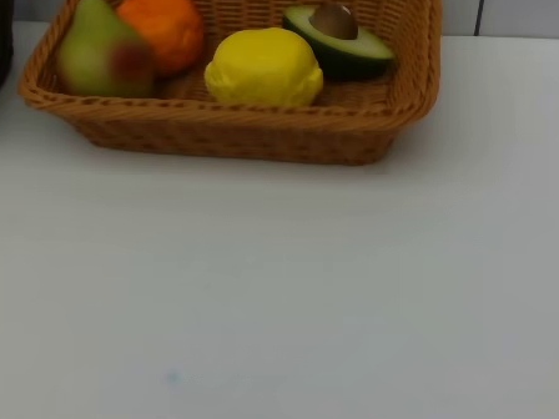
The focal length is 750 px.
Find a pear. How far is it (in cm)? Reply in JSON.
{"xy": [95, 48], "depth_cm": 53.5}
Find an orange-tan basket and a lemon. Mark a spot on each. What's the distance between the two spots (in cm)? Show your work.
Orange-tan basket: at (240, 136), depth ≈ 53.4 cm
Lemon: at (263, 66), depth ≈ 53.1 cm
Gap across the image ≈ 5.1 cm
Depth gap = 53.4 − 53.1 = 0.3 cm
Total distance = √(gap across the image² + depth gap²) = √(5.1² + 0.3²) = 5.1 cm
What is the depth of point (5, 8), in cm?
60.3
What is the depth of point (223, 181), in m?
0.552
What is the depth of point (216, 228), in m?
0.519
